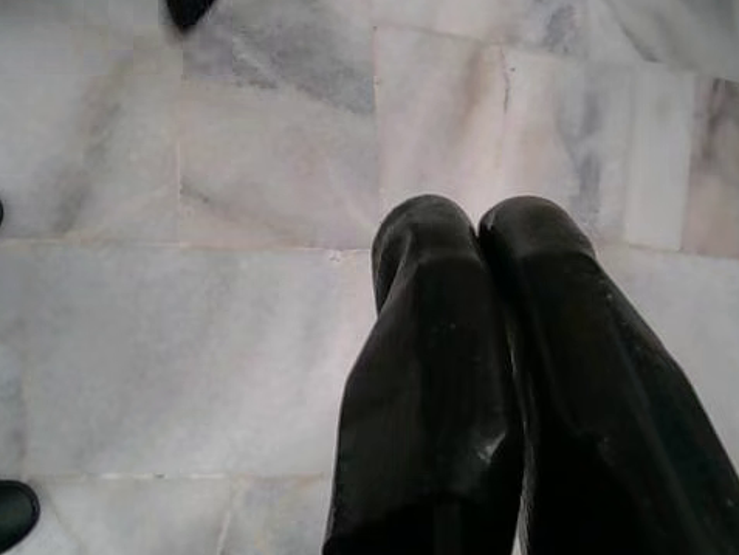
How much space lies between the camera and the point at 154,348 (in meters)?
0.686

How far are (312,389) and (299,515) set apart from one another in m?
0.139

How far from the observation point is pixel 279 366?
28.57 inches

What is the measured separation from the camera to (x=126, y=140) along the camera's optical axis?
687 mm

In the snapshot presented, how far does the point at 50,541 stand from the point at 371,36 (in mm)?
671

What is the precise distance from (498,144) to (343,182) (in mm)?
228

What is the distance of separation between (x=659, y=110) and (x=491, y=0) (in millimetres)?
302

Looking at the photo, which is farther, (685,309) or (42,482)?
(685,309)

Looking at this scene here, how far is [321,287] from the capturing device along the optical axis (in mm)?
745

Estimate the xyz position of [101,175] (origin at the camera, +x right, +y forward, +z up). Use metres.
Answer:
(-0.291, 0.678, 0.111)

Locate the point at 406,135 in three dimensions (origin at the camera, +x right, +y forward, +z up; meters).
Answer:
(0.049, 0.792, 0.183)

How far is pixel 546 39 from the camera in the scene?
34.20 inches

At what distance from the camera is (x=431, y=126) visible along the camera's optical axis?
805 mm

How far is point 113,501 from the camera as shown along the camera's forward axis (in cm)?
65.1

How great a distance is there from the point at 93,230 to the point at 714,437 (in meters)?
0.693

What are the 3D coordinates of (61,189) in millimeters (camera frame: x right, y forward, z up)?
(-330, 667, 94)

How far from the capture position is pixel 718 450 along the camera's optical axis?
7.1 cm

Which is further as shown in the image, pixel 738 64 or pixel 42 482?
pixel 738 64

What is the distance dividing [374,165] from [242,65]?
19.8cm

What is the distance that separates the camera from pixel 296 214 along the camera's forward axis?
2.420ft
